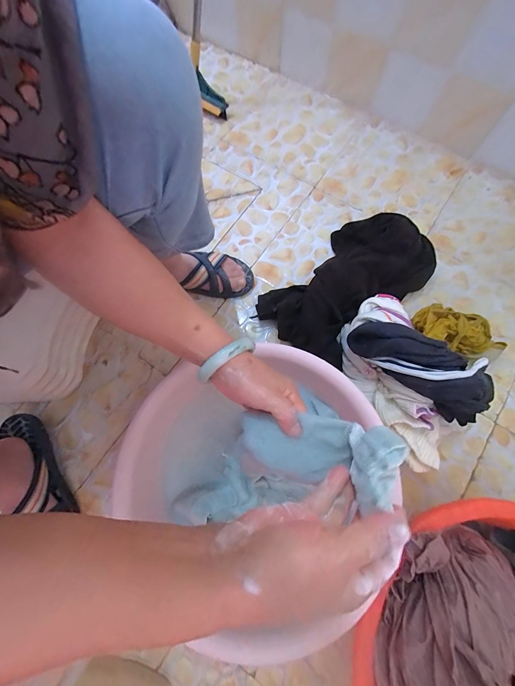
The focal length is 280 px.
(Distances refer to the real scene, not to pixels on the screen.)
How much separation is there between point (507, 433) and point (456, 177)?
616mm

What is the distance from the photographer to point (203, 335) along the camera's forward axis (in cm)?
30.5

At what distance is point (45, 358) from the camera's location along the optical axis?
1.600 ft

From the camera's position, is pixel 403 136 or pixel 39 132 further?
pixel 403 136

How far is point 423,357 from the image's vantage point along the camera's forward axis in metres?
0.426

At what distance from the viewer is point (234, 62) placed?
32.71 inches

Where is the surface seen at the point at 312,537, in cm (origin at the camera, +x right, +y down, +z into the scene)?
(3.5, 12.3, 18.0)

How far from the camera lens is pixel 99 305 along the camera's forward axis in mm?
282

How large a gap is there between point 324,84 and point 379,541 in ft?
3.404

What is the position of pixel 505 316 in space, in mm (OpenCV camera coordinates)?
(530, -57, 605)

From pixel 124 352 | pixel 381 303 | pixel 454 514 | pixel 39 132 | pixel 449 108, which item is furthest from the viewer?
pixel 449 108

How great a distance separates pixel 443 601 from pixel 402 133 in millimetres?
974

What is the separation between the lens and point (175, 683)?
0.445 m

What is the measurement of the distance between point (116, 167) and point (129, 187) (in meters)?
0.018

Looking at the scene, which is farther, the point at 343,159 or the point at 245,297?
the point at 343,159

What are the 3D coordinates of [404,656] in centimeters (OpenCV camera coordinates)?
(18.0, 38.2, 34.5)

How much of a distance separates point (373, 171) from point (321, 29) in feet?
1.183

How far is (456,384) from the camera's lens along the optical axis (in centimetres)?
40.6

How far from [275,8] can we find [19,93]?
915mm

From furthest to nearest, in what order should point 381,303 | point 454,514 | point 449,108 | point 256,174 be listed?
point 449,108 > point 256,174 > point 381,303 > point 454,514

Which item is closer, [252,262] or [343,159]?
[252,262]

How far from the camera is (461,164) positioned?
2.383ft

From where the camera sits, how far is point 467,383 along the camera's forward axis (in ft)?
1.330
